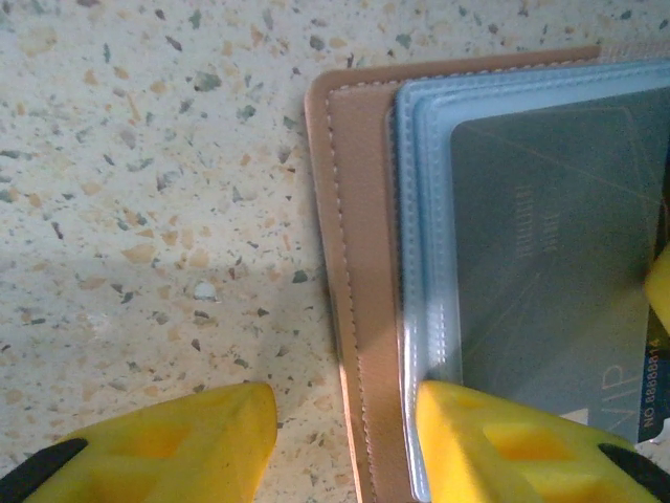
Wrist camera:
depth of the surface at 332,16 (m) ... 0.071
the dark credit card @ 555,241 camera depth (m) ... 0.085
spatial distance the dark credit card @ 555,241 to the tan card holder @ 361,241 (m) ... 0.041
